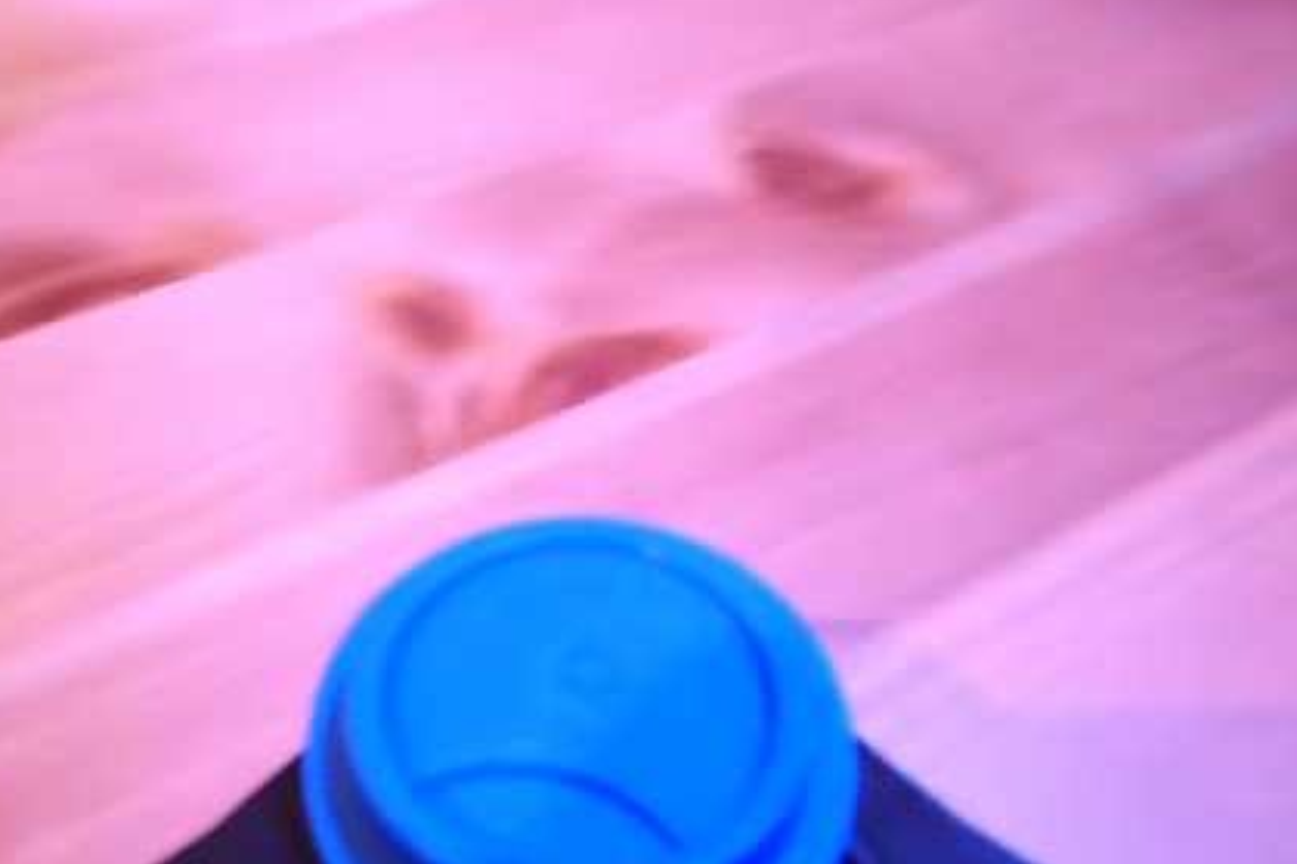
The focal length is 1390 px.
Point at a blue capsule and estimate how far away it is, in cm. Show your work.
Position in the image: (580, 760)
Edge pixels: (308, 762), (858, 780)
Size in the image = √((858 − 308)² + (780 − 762)²) = 550 px
Physical size ≈ 3.5 cm
Depth = focal length × physical size ÷ size in the image = 1390 × 3.5 ÷ 550 = 8.8 cm
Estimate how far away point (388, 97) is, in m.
0.226
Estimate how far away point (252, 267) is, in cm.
19.6
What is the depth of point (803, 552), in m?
0.168
